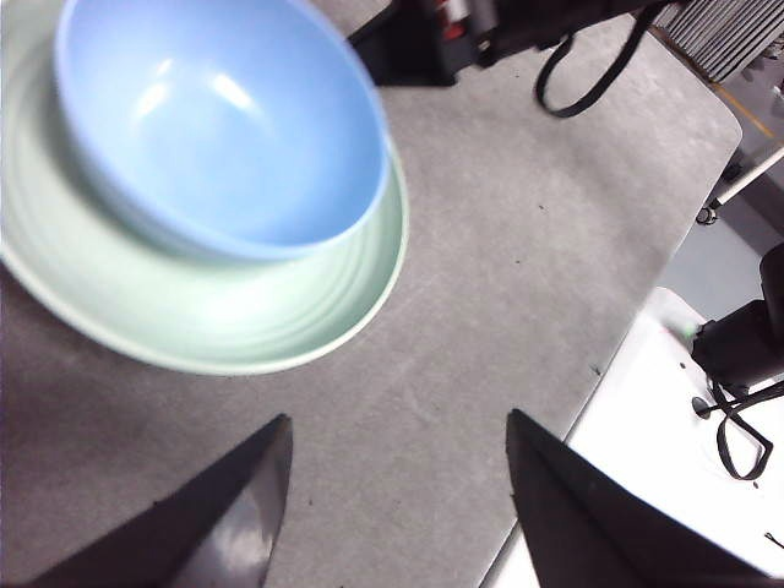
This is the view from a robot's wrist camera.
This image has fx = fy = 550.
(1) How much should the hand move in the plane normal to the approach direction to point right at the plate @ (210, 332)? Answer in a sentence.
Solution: It's 3.8 inches left and 1.8 inches down.
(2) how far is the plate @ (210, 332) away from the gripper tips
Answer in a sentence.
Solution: I estimate 7.3 inches.
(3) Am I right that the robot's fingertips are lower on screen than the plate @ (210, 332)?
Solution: Yes.
